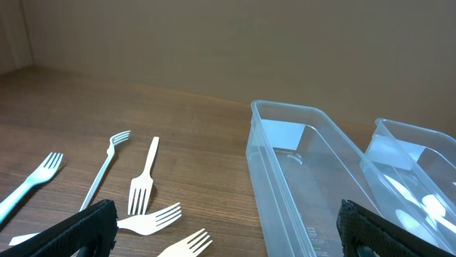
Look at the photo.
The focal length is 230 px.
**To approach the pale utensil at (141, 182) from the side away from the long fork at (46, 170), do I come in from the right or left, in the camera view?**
right

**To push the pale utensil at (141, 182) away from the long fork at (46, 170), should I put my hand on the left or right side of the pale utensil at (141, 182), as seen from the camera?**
left

